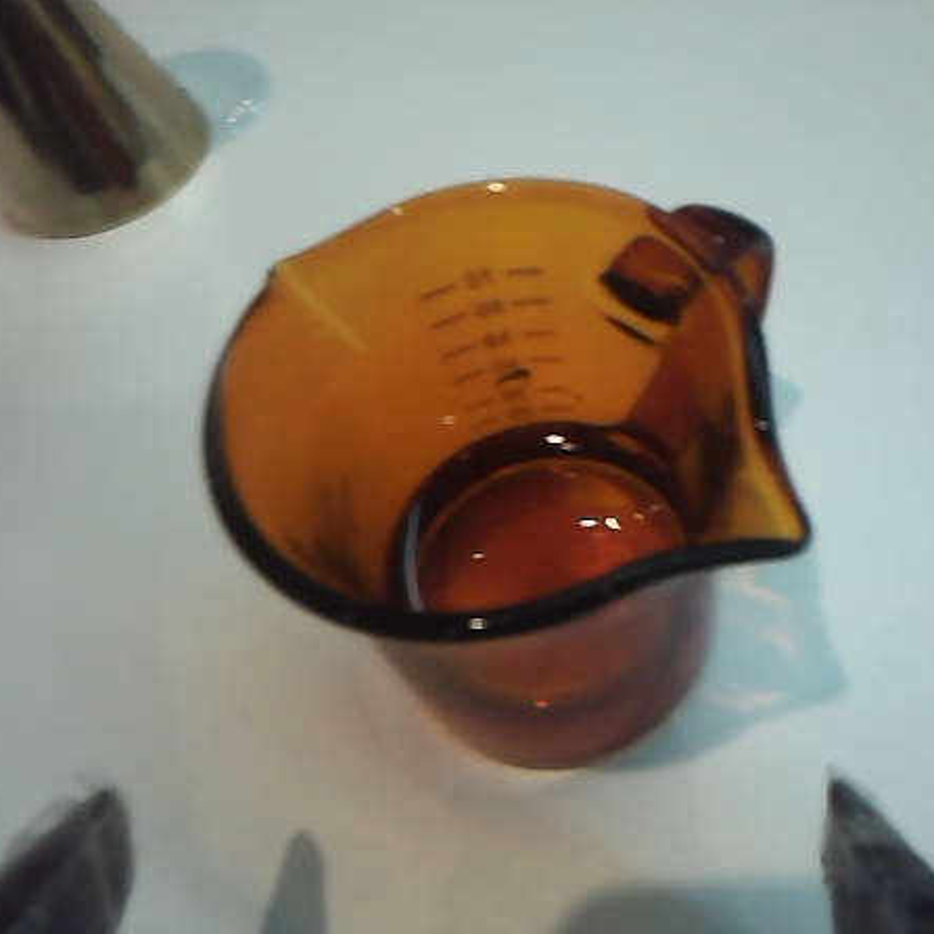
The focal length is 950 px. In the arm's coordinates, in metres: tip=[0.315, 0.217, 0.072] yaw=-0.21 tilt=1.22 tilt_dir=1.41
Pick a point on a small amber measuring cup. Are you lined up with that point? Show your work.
Small amber measuring cup: pixel (510, 477)
Going straight down, the gripper lands at: (536, 896)
Offset right in the picture ≈ -0.004 m
Offset up in the picture ≈ 0.057 m
Picture right, in the arm's axes = (cos(yaw), sin(yaw)) = (cos(-0.21), sin(-0.21)) = (0.978, -0.208)
Picture up, in the arm's axes = (-sin(yaw), cos(yaw)) = (0.208, 0.978)
Move = offset right × picture right + offset up × picture up = -0.004 × (0.978, -0.208) + 0.057 × (0.208, 0.978) = (0.008, 0.057) m
New position = tip + move = (0.315, 0.217) + (0.008, 0.057) = (0.323, 0.274) m
Length of the move = √(0.008² + 0.057²) = 0.058 m
Lined up (within 0.02 m)? 0.058 ≥ 0.02, so no
